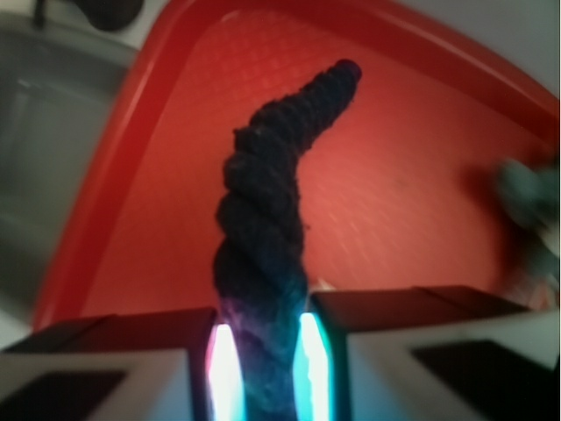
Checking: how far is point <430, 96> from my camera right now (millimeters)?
Close to 138mm.
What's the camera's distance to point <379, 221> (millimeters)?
It's about 141mm away.
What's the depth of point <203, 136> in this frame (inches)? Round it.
Depth: 6in.
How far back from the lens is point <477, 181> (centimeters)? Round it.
It's 14cm away.
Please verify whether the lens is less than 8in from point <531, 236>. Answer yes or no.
Yes
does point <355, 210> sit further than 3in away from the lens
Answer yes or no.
Yes
